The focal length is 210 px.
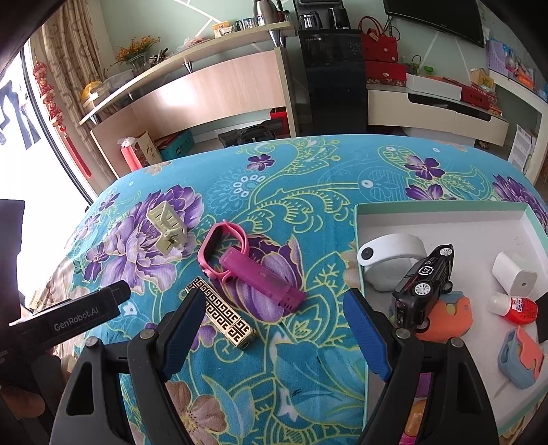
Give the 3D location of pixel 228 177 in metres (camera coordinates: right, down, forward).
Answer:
(-0.065, -0.085, 0.293)

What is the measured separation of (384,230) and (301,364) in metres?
0.142

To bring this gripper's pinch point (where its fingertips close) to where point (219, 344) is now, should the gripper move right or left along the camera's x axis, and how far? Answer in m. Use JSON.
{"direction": "left", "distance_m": 0.044}

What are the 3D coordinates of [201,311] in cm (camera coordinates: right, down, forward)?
(-3.8, 4.1, 10.2)

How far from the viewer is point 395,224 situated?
0.183 meters

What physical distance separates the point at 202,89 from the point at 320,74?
2.444ft

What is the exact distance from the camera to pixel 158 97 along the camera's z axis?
3.558ft

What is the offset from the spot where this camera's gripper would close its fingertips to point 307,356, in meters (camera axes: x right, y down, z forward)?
(0.023, 0.050, 0.003)

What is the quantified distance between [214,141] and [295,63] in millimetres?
848

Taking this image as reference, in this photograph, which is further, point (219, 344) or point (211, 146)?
point (211, 146)

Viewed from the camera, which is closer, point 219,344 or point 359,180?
point 219,344

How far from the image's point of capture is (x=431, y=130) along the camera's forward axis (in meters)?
0.952

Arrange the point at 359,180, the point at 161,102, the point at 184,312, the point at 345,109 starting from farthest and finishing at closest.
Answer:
the point at 161,102
the point at 345,109
the point at 359,180
the point at 184,312

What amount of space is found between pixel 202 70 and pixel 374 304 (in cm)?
145.0

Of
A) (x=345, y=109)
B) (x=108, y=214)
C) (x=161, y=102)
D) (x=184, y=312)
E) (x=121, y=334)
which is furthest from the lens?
(x=161, y=102)

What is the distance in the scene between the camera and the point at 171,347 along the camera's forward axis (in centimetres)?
6.6

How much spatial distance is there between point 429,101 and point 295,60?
859mm

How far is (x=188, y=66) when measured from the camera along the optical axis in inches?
36.49

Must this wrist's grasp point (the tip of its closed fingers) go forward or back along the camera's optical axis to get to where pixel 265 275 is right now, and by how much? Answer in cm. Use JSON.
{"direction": "forward", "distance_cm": 4.0}

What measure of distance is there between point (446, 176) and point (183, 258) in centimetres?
35.7

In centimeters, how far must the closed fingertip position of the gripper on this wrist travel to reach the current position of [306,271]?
5.8

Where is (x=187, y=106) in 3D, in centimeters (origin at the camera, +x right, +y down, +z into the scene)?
(-58.4, -88.4, 115.6)

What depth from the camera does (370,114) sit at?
958 mm

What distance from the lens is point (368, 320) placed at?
0.260 ft

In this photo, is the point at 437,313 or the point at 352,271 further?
the point at 352,271

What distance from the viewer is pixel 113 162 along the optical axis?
3.436 feet

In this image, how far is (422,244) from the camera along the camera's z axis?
126 mm
